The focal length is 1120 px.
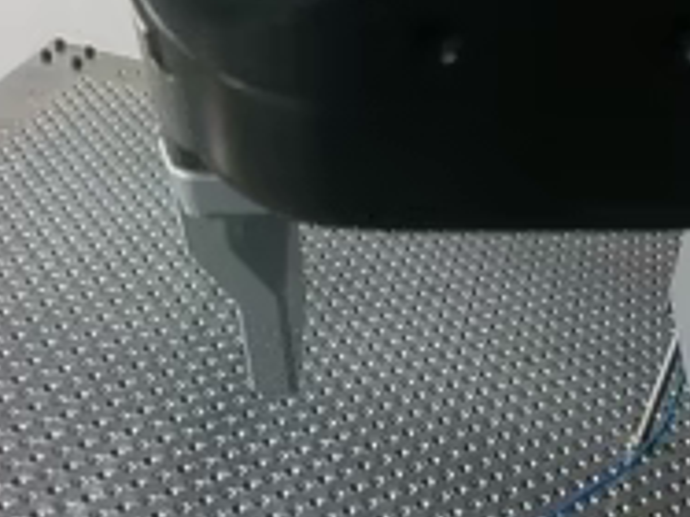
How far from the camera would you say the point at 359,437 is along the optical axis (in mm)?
696

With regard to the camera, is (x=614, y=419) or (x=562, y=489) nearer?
(x=562, y=489)

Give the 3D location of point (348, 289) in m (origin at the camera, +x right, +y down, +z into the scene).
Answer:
(0.003, 0.023, 0.833)

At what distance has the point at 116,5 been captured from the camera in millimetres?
1594

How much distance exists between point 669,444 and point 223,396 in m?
0.294

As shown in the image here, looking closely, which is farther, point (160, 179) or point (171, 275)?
point (160, 179)

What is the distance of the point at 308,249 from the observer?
0.872 meters

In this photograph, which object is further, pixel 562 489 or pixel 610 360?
pixel 610 360

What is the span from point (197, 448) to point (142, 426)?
38mm

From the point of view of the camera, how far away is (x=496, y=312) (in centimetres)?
83.3

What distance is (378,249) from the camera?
0.885m

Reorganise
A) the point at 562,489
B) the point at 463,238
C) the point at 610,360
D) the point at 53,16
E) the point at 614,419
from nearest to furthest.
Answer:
the point at 562,489, the point at 614,419, the point at 610,360, the point at 463,238, the point at 53,16

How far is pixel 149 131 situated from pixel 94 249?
0.650ft

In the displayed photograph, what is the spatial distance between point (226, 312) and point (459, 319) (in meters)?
0.169

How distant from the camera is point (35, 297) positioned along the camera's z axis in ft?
2.538

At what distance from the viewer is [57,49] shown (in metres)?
1.110

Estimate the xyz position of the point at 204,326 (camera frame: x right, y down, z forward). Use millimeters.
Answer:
(-96, 47, 771)

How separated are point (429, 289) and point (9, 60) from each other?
1.060 meters

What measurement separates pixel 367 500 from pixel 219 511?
86 mm

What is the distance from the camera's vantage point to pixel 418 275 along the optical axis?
862mm

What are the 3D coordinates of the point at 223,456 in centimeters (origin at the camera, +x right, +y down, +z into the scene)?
(-7.2, 11.8, 66.5)

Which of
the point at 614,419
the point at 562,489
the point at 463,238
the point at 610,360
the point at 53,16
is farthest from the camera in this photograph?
the point at 53,16

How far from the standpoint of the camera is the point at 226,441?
67.6 cm
